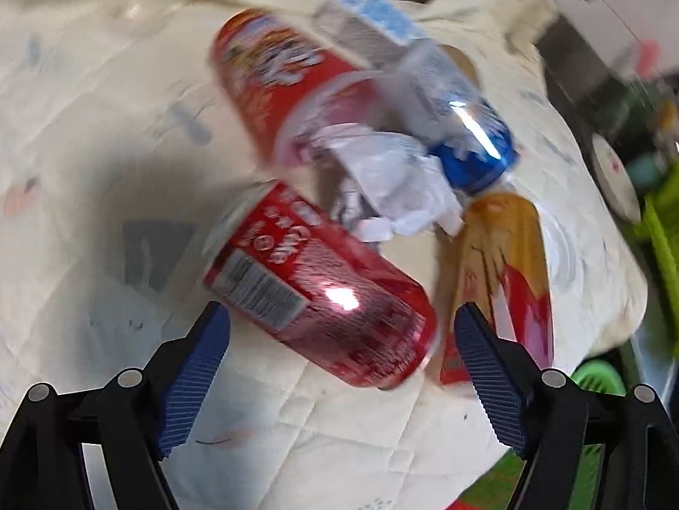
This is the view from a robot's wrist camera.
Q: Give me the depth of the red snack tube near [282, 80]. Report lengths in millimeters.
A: Roughly 183 millimeters from the viewpoint.
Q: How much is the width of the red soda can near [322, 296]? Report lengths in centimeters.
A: About 5.9 centimeters.
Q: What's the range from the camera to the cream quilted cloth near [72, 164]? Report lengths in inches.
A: It's roughly 6.6 inches from the lens.
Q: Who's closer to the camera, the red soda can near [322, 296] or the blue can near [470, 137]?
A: The red soda can, I think.
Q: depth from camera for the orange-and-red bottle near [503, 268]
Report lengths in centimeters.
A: Close to 20.1 centimeters.
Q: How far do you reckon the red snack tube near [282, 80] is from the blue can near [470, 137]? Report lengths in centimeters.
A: Close to 12.4 centimeters.
